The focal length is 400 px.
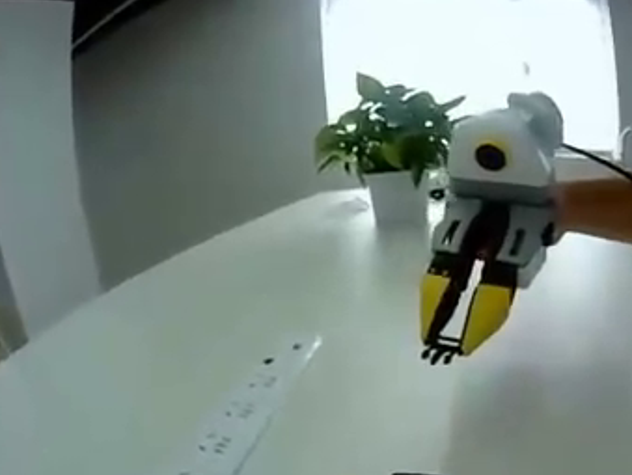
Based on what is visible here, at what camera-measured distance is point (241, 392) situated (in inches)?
12.81

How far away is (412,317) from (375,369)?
11.0 centimetres

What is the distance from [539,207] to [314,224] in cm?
84.7

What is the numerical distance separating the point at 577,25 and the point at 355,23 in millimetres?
1347

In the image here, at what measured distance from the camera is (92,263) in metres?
2.353

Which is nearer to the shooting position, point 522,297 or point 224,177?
point 522,297

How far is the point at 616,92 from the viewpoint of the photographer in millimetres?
1713

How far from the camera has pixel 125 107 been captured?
2.728 metres

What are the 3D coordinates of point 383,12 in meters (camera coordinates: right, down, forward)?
(0.325, -1.446, 2.191)

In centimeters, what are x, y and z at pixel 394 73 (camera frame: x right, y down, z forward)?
(42.1, -102.6, 226.4)

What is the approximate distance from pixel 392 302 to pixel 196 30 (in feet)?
8.852

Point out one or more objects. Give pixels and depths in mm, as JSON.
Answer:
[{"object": "long white power strip", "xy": [211, 459], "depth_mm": 244}, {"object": "potted plant", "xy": [388, 142], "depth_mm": 819}]

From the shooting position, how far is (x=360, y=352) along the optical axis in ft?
1.177

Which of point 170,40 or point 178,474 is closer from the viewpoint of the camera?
point 178,474

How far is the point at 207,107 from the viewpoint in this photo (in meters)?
2.527

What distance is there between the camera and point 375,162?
0.919 metres

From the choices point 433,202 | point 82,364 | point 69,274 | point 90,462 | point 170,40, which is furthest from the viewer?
point 170,40

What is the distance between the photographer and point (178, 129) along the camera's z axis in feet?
8.612
